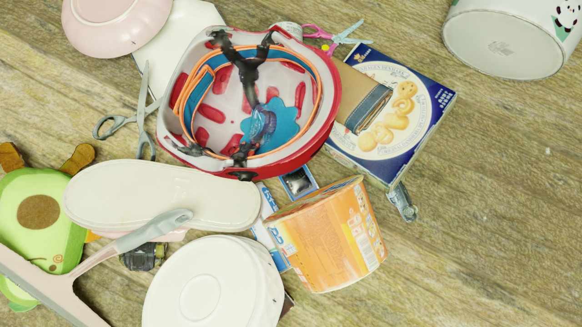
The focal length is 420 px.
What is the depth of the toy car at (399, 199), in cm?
65.5
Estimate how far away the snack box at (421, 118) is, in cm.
65.2
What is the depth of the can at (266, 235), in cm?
62.9
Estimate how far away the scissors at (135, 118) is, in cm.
64.8
